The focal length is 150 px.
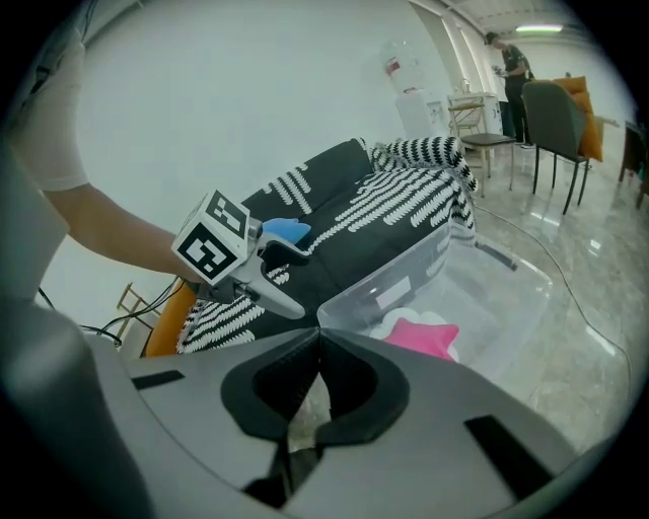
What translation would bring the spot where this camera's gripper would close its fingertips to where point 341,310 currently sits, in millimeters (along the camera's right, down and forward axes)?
(71, 147, 425)

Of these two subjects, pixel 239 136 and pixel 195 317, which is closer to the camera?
pixel 195 317

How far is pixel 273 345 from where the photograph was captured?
0.252 ft

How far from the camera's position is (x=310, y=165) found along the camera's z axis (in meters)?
0.89

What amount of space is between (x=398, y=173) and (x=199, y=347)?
4.204 feet

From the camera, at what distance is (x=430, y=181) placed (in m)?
0.58

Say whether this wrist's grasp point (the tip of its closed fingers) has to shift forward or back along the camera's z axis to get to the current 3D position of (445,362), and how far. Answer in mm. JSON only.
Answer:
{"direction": "back", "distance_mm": 54}

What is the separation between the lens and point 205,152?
2.176ft

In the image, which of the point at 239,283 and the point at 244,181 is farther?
the point at 244,181

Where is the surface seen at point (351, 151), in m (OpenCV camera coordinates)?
(0.192, -0.711, 0.923)

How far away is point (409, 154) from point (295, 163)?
0.69 meters

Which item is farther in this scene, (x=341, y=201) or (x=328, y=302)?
(x=341, y=201)

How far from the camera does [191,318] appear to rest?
62.3cm

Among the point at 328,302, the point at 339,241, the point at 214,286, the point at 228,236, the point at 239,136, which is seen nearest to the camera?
the point at 228,236

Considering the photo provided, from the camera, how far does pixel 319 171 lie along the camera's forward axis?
2.960ft

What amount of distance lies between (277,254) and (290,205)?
72.0 cm

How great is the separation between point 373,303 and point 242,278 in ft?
1.68

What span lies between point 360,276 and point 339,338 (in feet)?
1.45

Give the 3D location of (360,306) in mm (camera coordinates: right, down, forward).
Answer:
(139, 192, 548)

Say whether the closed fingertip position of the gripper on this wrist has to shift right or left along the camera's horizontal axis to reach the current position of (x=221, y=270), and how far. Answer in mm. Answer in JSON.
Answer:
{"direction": "left", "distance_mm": 103}

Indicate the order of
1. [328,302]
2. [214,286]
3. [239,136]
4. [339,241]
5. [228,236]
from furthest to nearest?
1. [239,136]
2. [339,241]
3. [328,302]
4. [214,286]
5. [228,236]

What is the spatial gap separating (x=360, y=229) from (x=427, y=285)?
435 mm

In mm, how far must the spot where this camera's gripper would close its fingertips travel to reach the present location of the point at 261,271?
116

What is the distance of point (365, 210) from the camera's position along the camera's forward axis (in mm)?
640

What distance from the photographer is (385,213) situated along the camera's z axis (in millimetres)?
571

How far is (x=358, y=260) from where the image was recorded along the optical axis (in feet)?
1.67

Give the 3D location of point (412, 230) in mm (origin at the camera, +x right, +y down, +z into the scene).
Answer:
(339, -95, 534)
